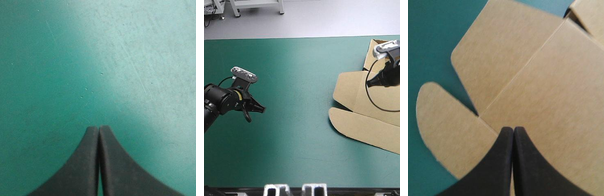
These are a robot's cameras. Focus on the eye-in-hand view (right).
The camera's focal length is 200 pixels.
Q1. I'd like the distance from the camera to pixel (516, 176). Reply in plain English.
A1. Its depth is about 95 mm.

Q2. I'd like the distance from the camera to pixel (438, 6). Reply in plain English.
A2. Its depth is about 340 mm.

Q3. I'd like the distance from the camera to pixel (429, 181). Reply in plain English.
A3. Its depth is about 324 mm.

